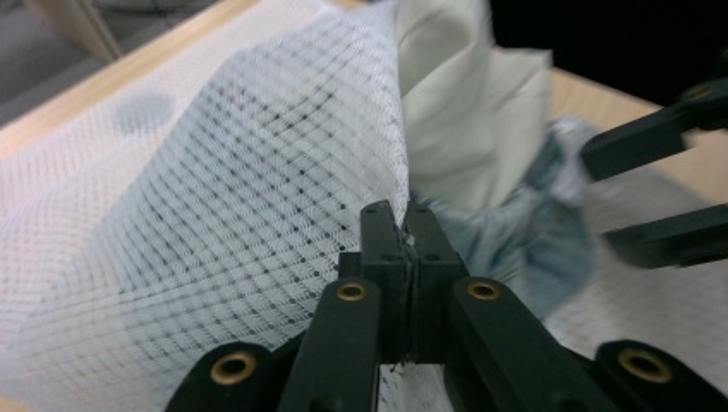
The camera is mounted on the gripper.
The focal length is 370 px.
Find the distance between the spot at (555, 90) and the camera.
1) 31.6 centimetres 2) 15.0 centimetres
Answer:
1)
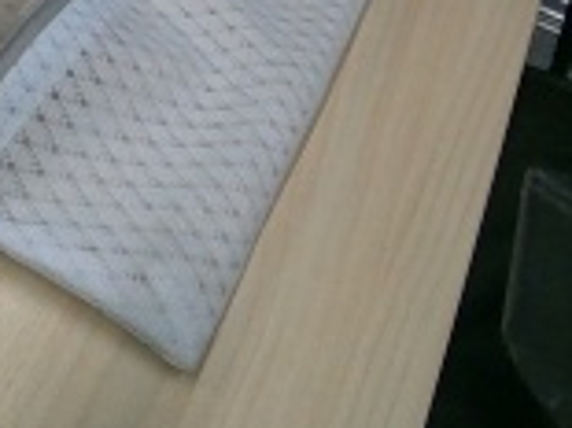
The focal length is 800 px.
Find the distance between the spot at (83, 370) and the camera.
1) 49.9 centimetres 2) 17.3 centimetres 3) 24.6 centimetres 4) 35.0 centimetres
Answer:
2)
